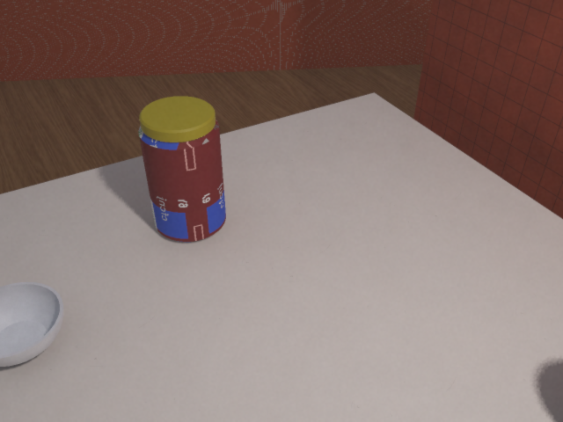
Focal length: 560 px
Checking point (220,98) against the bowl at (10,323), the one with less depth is the bowl at (10,323).
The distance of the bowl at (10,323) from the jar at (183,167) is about 23.1 cm.
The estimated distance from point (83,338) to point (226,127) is 202.7 cm.
